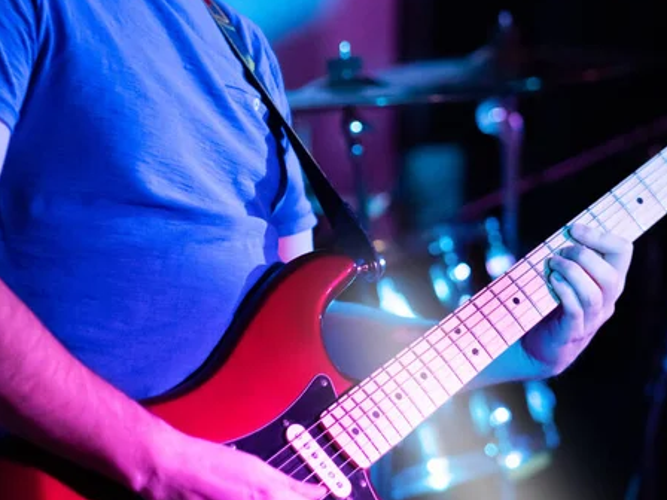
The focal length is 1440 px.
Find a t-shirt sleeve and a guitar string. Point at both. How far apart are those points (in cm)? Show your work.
T-shirt sleeve: at (295, 185), depth ≈ 148.4 cm
Guitar string: at (591, 222), depth ≈ 142.8 cm
Difference across the image ≈ 29.8 cm
Depth difference = 148.4 − 142.8 = 5.6 cm
Distance = √(difference across the image² + depth difference²) = √(29.8² + 5.6²) = 30.3 cm
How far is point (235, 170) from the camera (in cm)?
137.9
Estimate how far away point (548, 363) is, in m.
1.46
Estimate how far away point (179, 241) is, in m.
1.31
